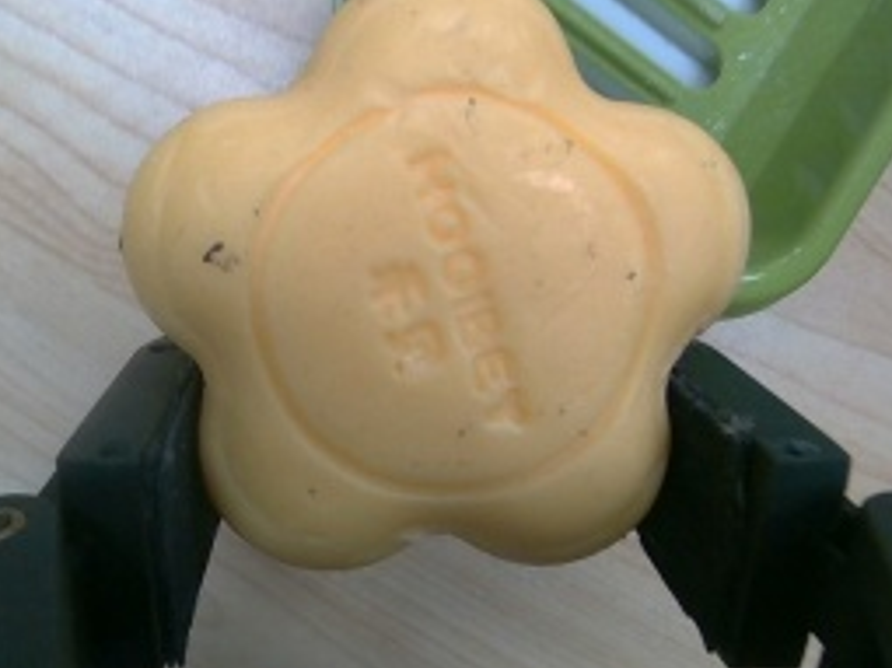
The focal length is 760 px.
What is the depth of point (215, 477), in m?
0.080
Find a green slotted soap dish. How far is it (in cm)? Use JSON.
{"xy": [792, 36], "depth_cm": 15.4}
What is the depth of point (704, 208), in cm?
7.3
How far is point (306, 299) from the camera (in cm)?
7.0
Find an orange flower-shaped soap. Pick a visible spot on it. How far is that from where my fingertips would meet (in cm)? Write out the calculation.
Where the fingertips would meet: at (436, 404), depth ≈ 11.2 cm
Orange flower-shaped soap: at (435, 236), depth ≈ 6.8 cm
Forward = object depth - fingertip depth = 6.8 - 11.2 = -4.4 cm
Right of the fingertips ≈ -0.4 cm
Down from the fingertips ≈ -1.8 cm
Distance = sqrt(forward^2 + right^2 + down^2) = sqrt((-4.4)^2 + (-0.4)^2 + (-1.8)^2) = 4.8 cm
